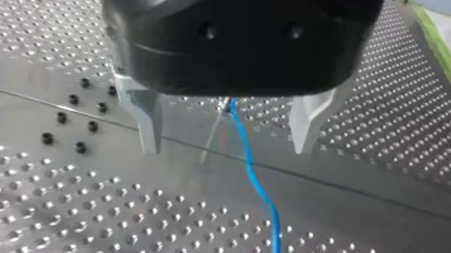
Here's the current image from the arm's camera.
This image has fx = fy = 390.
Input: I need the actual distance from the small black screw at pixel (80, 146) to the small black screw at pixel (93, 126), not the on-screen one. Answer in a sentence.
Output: A string stretched from the small black screw at pixel (80, 146) to the small black screw at pixel (93, 126) would measure 2.6 cm.
